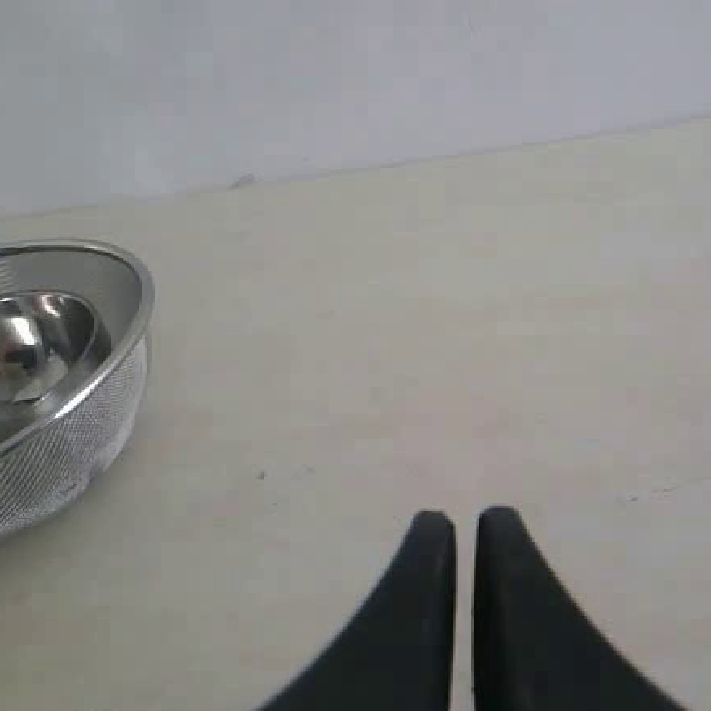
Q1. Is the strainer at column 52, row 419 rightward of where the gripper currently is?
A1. no

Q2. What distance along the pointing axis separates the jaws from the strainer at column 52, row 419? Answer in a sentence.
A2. Along the gripper's pointing direction, the strainer at column 52, row 419 lies ahead of the fingertips by 187 millimeters.

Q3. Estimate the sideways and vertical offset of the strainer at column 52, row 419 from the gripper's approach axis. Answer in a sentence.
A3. In the gripper's own frame, pointing the fingers straight at the strainer at column 52, row 419 calls for a shift of 161 millimeters to the left and 63 millimeters down.

